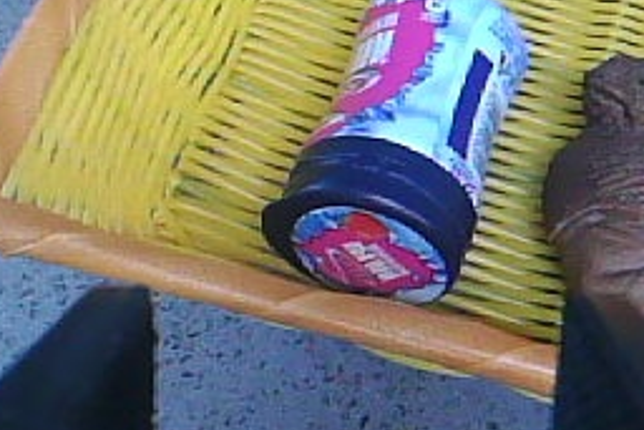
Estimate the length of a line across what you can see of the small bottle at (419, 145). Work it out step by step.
True span: about 4.1 cm
Endpoints: (334, 102), (482, 178)
Span in the image = sqrt((482 - 334)^2 + (178 - 102)^2) = 166 px
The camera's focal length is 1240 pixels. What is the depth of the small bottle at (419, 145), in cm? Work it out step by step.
Distance = focal length * true span / span in the image = 1240 * 4.1 / 166 = 30.6 cm
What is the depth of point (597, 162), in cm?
32.3
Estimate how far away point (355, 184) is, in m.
0.288
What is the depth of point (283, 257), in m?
0.311
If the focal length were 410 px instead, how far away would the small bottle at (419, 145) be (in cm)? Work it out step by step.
Distance = focal length * true span / span in the image = 410 * 4.1 / 166 = 10.1 cm
